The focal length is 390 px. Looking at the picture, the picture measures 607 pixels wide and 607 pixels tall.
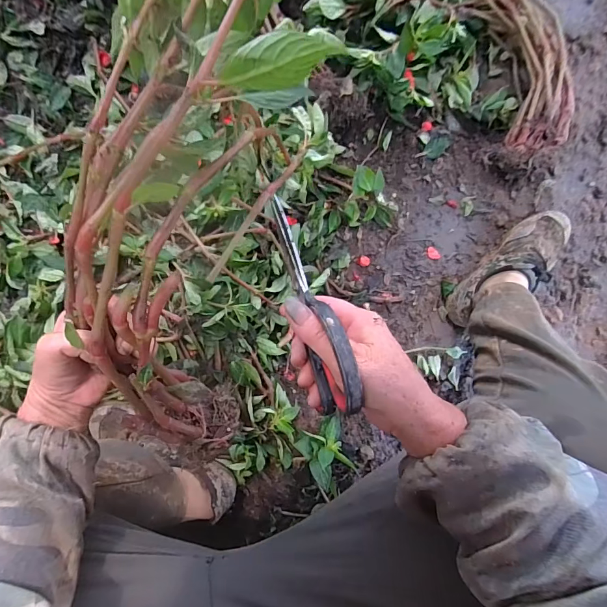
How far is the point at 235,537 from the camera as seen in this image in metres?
0.585

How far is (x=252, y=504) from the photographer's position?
0.593 metres

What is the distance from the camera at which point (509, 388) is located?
37.3 cm

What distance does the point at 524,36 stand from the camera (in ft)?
2.285

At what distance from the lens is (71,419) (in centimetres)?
33.1

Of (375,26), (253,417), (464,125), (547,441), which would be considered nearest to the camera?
(547,441)

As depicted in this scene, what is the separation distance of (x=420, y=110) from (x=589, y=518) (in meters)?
0.649

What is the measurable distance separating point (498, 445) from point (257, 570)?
25.1 cm

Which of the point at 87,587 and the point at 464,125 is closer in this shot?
the point at 87,587

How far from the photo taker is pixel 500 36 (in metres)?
0.765

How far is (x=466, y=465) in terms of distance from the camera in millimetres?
227

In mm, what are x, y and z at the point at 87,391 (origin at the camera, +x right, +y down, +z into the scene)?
(-199, 83, 340)

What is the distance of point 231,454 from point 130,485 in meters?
0.163

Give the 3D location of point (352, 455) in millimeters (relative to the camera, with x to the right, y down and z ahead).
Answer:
(78, 249, 609)

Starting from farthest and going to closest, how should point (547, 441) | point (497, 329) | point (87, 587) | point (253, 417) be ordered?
point (253, 417), point (497, 329), point (87, 587), point (547, 441)

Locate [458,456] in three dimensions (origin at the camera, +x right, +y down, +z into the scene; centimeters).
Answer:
(9.2, 9.2, 22.7)

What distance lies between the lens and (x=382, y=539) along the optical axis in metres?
0.317

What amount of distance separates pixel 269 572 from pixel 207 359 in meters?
0.310

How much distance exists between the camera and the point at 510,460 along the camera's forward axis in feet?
0.749

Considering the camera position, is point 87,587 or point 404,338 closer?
point 87,587

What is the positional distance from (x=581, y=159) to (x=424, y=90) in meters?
0.344

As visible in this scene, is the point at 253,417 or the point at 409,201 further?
the point at 409,201

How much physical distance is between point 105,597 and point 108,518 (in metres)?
0.070
